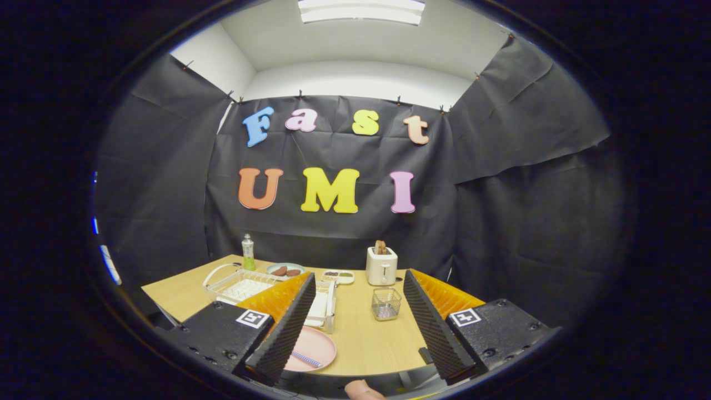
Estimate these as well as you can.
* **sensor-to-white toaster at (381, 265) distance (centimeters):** 73
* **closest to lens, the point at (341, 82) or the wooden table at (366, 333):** wooden table at (366, 333)
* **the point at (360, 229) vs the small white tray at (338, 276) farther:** point at (360, 229)
